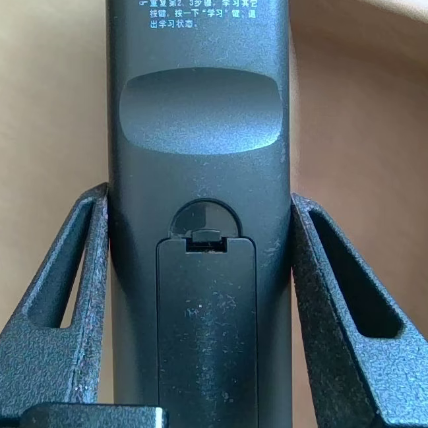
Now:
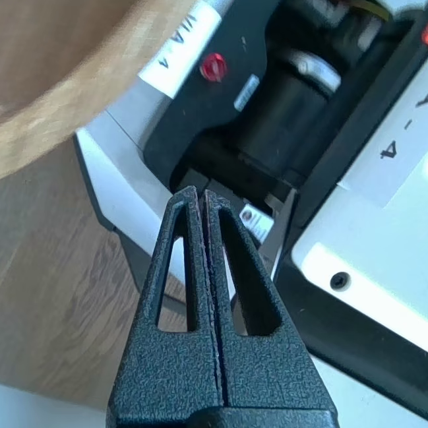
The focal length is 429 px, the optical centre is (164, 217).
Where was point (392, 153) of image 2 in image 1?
out of view
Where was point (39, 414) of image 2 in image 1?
out of view
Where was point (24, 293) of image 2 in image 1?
out of view
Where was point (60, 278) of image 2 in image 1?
out of view
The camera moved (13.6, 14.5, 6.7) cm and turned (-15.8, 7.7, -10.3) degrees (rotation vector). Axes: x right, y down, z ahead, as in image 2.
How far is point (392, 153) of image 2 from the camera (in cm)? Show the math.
Match in image 1: out of view, so can't triangulate
Depth by eye: about 20.3 cm
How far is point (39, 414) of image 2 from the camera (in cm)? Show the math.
Match in image 1: out of view, so can't triangulate
Depth by eye: about 87.4 cm
